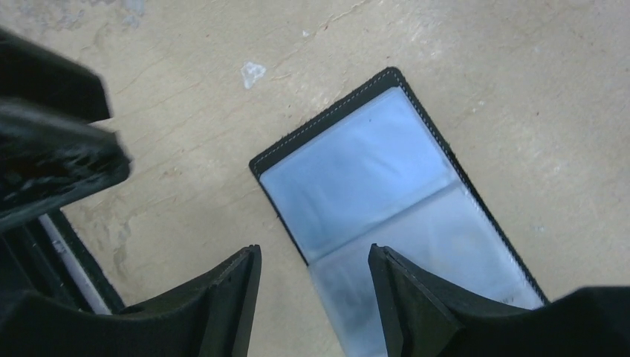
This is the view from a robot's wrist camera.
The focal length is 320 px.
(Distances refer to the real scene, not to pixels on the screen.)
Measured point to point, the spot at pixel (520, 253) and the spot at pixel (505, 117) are 7.3 cm apart.
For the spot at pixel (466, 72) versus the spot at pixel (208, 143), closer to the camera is the spot at pixel (466, 72).
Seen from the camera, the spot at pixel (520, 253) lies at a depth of 17.0 cm.
